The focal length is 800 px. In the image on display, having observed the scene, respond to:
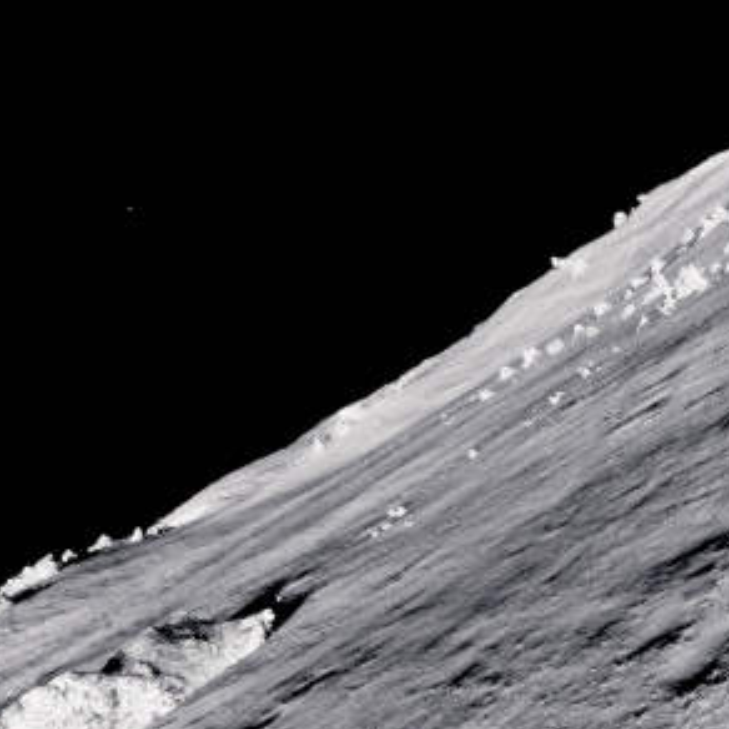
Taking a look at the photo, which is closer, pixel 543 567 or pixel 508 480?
pixel 543 567

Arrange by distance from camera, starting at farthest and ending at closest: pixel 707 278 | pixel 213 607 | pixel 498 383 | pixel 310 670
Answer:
pixel 498 383
pixel 707 278
pixel 213 607
pixel 310 670

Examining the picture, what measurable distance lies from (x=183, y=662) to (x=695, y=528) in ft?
52.3

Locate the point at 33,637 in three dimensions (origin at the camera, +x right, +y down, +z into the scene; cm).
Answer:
(-2896, 2483, 7450)

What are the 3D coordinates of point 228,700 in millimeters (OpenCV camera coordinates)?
(-2892, 7400, 17437)

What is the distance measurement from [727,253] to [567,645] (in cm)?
4770

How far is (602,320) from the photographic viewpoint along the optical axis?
6230 cm

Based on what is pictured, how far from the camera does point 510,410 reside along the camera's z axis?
40763 mm

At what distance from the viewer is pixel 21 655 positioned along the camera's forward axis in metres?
69.4

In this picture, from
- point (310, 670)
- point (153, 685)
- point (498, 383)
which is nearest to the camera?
point (310, 670)

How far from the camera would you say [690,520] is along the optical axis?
980 cm

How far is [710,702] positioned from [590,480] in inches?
388

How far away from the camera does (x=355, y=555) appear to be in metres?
27.3

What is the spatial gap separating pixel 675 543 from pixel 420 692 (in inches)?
153

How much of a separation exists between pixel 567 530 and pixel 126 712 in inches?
504

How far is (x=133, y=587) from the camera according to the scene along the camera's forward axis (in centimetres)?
7522

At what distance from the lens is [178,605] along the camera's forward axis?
44894 mm

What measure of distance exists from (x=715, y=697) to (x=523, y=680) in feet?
9.74

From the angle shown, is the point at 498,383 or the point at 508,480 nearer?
the point at 508,480

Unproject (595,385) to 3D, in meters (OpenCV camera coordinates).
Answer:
(8.92, 0.87, 29.64)

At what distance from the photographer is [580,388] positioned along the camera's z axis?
31.8 m

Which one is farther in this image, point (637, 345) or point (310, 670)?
point (637, 345)

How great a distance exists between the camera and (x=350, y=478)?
206ft
